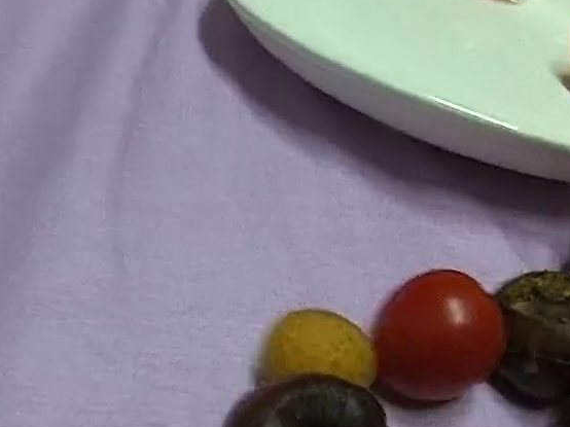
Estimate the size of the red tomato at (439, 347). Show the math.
Real span ≈ 3.0 cm
Opposite edges: (439, 270), (439, 400)
Span in the image = 400 - 270 = 130 px
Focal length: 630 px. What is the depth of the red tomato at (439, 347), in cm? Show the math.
Distance = focal length × real span / span in the image = 630 × 3.0 / 130 = 14.5 cm
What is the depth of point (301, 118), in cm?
22.4
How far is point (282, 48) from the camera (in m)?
0.205
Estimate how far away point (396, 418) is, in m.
0.149
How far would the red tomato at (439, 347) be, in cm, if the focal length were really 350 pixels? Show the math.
Distance = focal length × real span / span in the image = 350 × 3.0 / 130 = 8.1 cm
